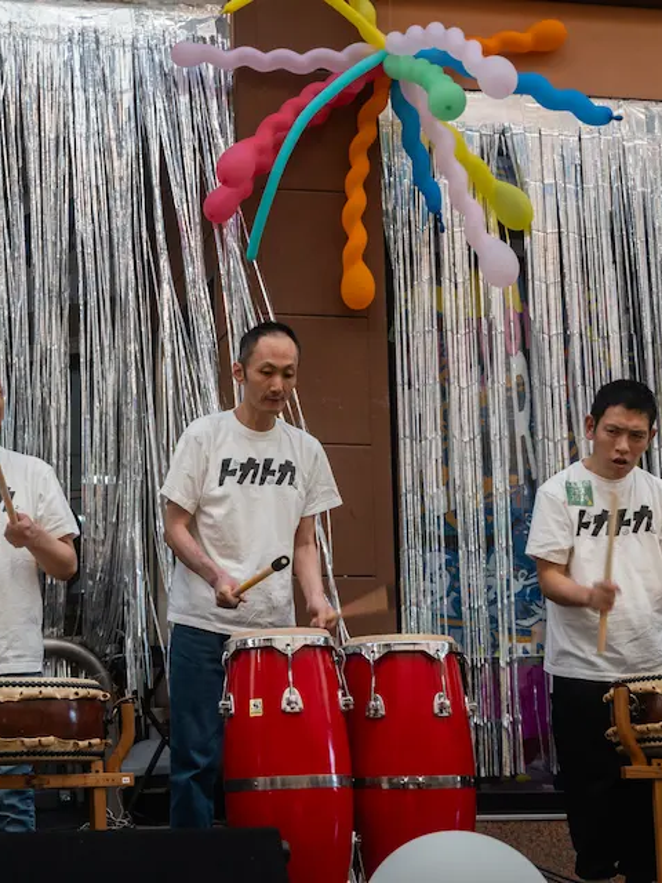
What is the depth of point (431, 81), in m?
4.465
